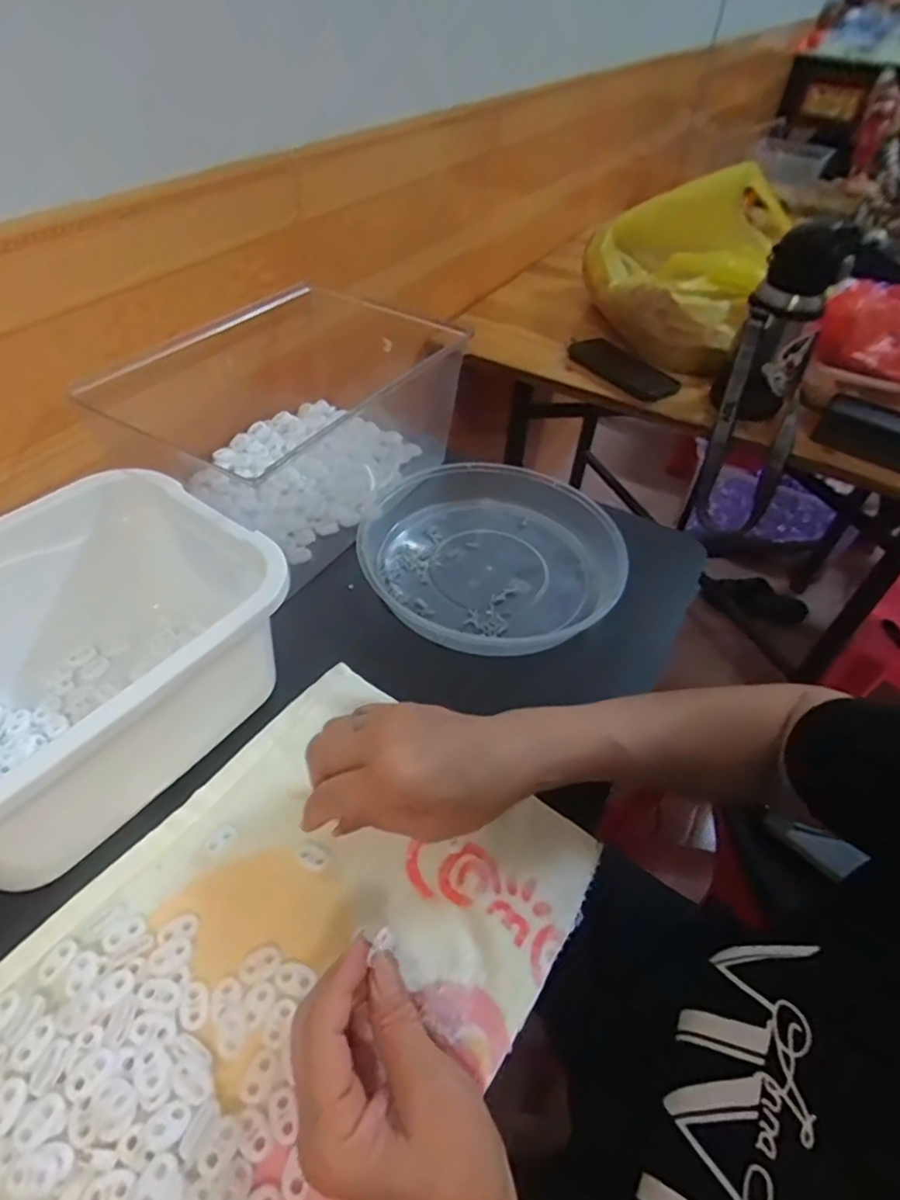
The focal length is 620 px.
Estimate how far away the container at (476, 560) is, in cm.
57.0
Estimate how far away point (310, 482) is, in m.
0.565
